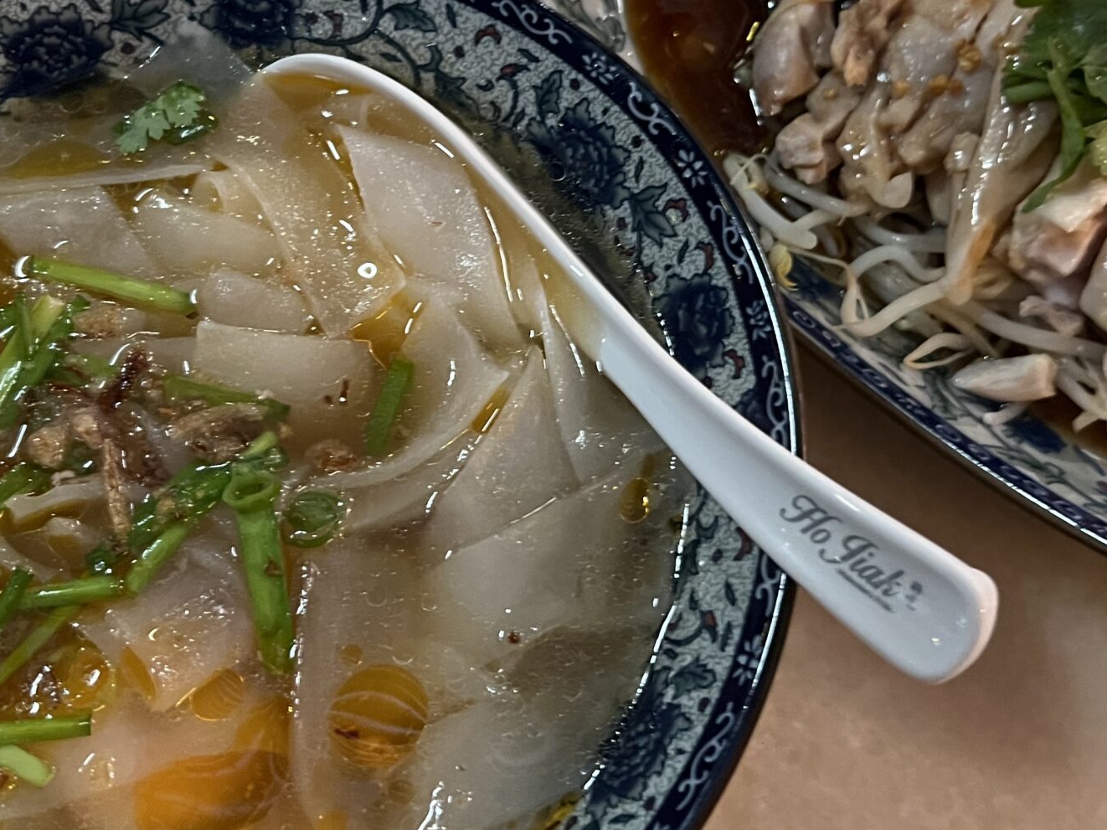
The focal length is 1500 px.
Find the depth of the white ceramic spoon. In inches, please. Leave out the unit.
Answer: 8.9
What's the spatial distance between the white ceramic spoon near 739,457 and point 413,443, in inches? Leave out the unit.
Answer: 2.4
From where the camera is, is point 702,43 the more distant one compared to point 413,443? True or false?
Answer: true
